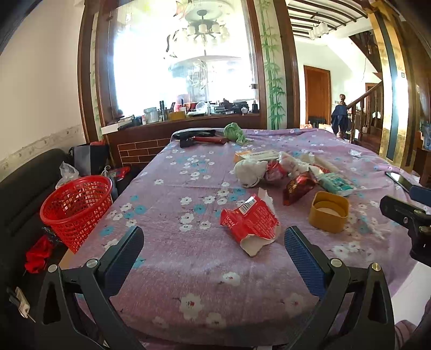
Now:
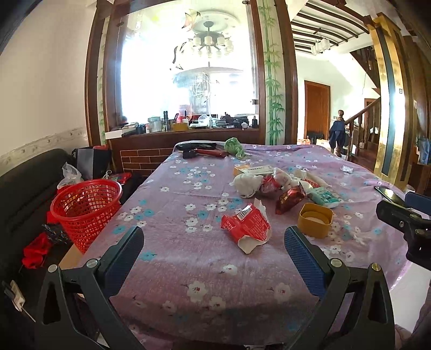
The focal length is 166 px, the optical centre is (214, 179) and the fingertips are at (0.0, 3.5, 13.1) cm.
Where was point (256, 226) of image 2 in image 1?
[262, 222]
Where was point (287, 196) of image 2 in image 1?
[296, 184]
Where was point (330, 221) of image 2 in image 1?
[346, 212]
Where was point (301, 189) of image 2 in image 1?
[312, 175]
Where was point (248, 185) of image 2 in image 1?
[251, 172]
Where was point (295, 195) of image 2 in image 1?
[305, 183]
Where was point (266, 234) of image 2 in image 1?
[273, 231]
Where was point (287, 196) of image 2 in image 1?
[295, 184]
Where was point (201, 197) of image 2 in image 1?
[198, 189]
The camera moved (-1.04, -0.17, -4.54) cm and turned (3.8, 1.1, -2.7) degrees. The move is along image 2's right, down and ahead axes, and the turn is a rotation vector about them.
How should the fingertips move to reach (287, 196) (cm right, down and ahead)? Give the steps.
Match in image 1: (296, 184)
Lens distortion: small
With the camera's turn undone = (296, 184) rotated by (-3.8, -1.1, 2.7) degrees = (292, 199)
Parallax in x = 292 - 287 = 5 px, too small to triangulate
Depth by eye: about 31.2 cm
Right of the camera: about 14.8 cm
Down from the camera: about 3.5 cm
From the fingertips = (right, down, depth) - fingertips = (14.8, 3.5, 31.2) - (0.0, 3.5, 13.1) = (14.8, 0.0, 18.1) cm
Between the fingers? no
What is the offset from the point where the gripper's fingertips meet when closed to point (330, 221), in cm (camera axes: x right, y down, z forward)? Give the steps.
Match in image 1: (346, 212)
Lens distortion: too large to triangulate
Depth by eye: about 23.4 cm
Right of the camera: about 20.5 cm
Down from the camera: about 7.5 cm
From the fingertips = (right, down, depth) - fingertips = (20.5, 7.5, 23.4) - (0.0, 3.5, 13.1) = (20.5, 4.0, 10.3) cm
Between the fingers? no
